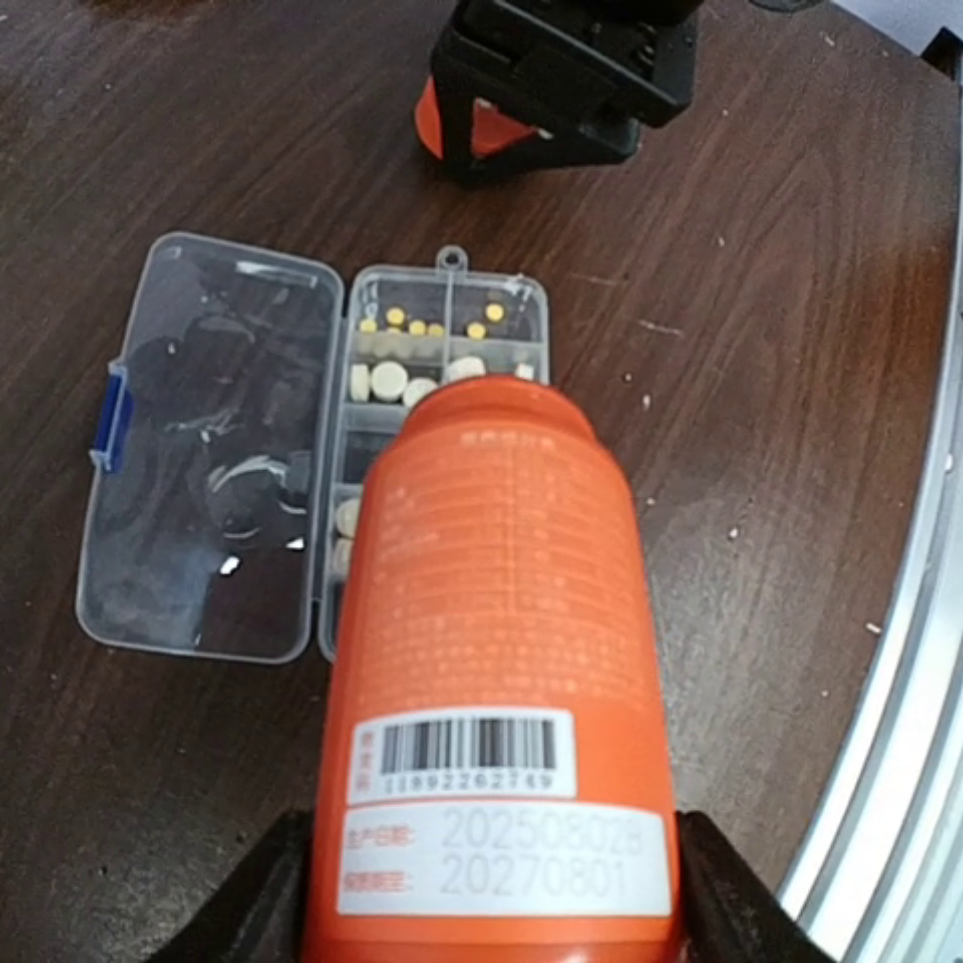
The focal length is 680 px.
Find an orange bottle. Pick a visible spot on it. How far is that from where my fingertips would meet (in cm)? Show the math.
Where the fingertips would meet: at (492, 852), depth ≈ 9.3 cm
Orange bottle: at (496, 827), depth ≈ 6.6 cm
Forward = object depth - fingertip depth = 6.6 - 9.3 = -2.7 cm
Right of the fingertips ≈ 0.0 cm
Down from the fingertips ≈ -1.9 cm
Distance = √(forward² + right² + down²) = √((-2.7)² + 0.0² + (-1.9)²) = 3.3 cm
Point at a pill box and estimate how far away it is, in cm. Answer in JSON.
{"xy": [233, 442], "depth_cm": 20.8}
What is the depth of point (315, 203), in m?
0.237
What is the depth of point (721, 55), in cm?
29.6
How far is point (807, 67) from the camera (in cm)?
30.7
